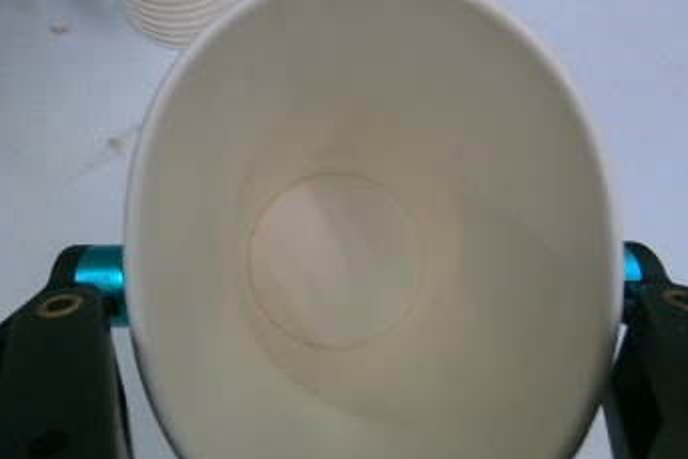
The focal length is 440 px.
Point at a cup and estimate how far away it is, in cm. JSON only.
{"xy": [358, 249], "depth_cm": 11.4}
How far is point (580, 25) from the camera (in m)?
0.270
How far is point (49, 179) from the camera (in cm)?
22.6
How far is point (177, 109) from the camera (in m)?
0.069
